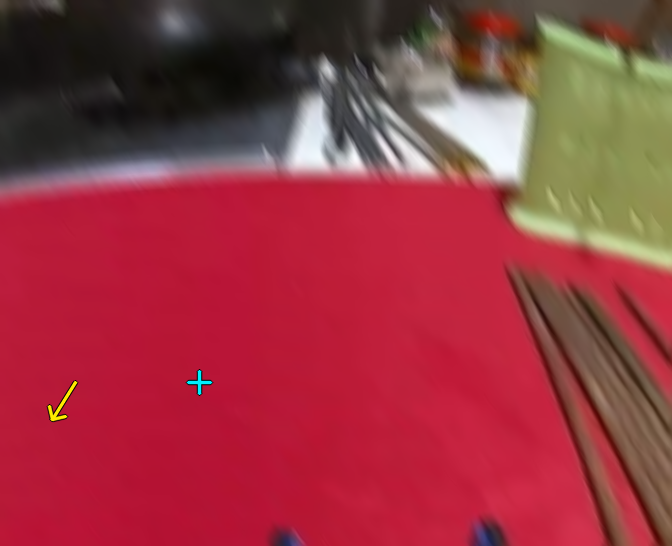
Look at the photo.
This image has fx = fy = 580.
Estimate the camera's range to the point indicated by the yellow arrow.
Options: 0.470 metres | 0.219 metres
0.219 metres
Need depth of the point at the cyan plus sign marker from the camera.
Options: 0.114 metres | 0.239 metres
0.239 metres
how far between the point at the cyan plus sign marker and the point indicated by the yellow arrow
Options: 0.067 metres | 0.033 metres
0.067 metres
